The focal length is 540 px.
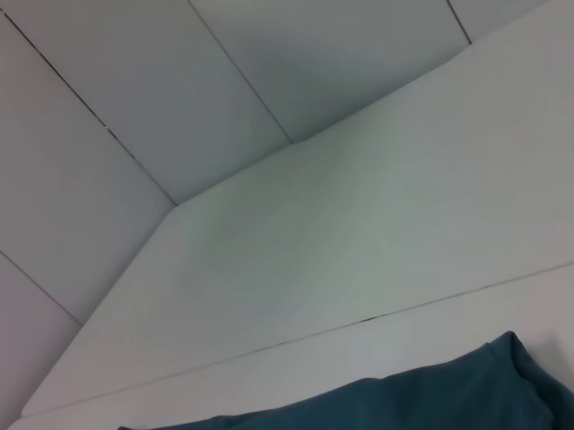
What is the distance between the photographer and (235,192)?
44.53 inches

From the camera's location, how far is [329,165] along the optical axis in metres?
0.913

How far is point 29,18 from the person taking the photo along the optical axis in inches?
45.17

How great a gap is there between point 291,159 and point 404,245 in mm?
519

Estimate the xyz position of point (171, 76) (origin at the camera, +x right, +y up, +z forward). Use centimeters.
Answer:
(-25.0, 29.3, 113.6)

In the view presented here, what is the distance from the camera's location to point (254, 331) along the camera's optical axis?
64.2 centimetres

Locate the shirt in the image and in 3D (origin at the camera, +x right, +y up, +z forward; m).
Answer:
(431, 399), at (0.096, -0.125, 0.374)

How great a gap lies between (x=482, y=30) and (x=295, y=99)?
1.187 ft

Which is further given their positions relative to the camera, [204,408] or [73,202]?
[73,202]

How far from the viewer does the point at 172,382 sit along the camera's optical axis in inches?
26.44

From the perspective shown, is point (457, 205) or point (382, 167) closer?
point (457, 205)

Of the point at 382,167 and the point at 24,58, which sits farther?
the point at 24,58

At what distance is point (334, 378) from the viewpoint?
48.7cm

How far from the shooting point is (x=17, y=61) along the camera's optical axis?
1149 millimetres

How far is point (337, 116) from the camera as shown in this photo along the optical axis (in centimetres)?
107.0

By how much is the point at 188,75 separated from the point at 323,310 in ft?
2.329

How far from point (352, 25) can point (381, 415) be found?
73.7cm

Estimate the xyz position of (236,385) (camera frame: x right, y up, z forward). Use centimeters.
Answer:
(-5.9, -17.8, 57.7)
